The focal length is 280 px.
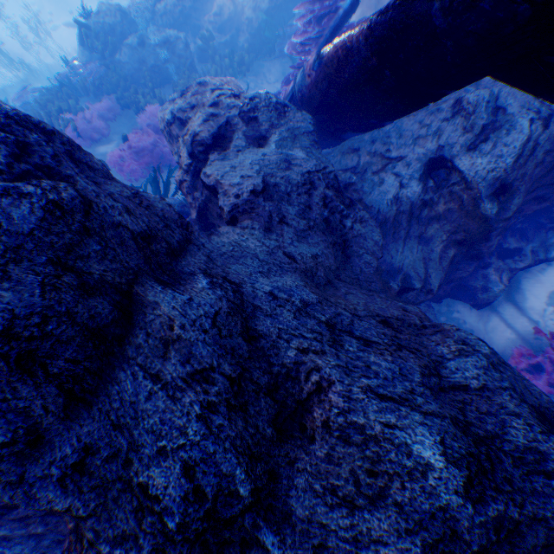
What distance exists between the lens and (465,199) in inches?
152

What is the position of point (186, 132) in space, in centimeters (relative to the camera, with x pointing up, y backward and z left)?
(213, -406, 133)

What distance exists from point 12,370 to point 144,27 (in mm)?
15316

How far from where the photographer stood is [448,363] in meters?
2.23

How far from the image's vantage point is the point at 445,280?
17.2 feet

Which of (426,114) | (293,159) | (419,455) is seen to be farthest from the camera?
(426,114)

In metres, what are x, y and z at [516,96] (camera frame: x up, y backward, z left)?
(2.35, -3.61, -3.12)

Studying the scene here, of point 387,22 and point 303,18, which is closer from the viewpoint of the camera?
point 387,22

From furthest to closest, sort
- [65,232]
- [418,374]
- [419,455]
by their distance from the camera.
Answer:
[418,374]
[65,232]
[419,455]

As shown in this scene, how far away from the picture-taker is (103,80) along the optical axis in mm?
10336

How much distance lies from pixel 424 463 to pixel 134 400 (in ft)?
5.71

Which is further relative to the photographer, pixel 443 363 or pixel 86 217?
pixel 443 363

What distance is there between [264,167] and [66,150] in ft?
6.63

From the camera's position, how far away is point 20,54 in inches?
1168

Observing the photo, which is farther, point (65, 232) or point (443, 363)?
point (443, 363)

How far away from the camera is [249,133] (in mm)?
3951

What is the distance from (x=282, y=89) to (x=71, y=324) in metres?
7.68

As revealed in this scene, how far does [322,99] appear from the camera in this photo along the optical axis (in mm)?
4012

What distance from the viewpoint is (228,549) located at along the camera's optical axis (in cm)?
146

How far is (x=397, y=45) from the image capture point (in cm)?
230

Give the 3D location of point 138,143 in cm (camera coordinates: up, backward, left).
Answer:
(396, -821, 412)

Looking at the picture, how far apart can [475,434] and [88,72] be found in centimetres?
1453

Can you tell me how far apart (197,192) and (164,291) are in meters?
2.42
